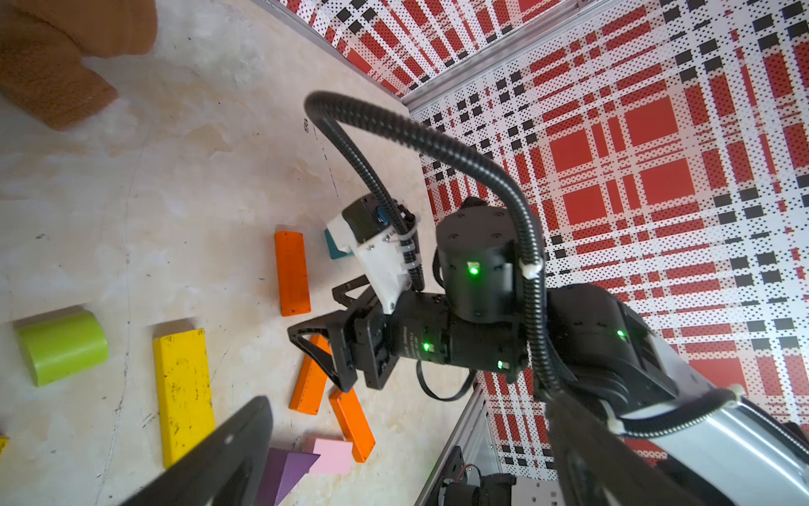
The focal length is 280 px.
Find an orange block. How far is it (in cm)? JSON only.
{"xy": [290, 255], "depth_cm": 32.0}
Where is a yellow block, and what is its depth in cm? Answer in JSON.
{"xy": [181, 357], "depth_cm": 21.4}
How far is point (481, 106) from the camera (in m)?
0.692
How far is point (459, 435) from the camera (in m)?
0.587
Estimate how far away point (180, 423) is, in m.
0.206
